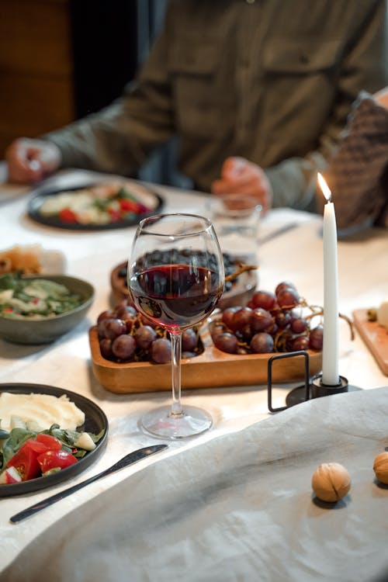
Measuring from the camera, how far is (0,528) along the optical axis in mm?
751

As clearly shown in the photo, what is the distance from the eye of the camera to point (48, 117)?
3.95 meters

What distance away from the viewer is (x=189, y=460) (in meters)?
0.77

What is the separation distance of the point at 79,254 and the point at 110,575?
1.06 m

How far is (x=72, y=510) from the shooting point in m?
0.71

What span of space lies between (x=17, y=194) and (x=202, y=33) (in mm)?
975

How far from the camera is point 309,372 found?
40.5 inches

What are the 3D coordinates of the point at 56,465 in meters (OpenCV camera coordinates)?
(-0.15, 0.19, 0.81)

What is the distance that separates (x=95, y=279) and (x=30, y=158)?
2.78 feet

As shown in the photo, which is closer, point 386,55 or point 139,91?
point 386,55

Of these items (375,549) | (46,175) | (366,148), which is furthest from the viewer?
(46,175)

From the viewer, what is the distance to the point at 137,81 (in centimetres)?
268

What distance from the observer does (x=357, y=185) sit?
1655 mm

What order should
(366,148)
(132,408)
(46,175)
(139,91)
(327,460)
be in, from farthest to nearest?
(139,91) → (46,175) → (366,148) → (132,408) → (327,460)

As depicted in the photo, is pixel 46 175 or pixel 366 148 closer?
pixel 366 148

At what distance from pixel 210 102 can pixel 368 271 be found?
1.31 meters

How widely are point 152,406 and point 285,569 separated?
390mm

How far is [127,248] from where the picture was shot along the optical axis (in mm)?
1652

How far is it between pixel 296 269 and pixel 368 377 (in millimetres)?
479

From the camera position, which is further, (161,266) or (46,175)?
(46,175)

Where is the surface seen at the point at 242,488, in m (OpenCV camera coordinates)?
(0.05, 0.20, 0.76)

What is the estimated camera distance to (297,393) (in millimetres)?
998

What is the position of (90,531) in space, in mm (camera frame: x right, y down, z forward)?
(-95, 220, 670)
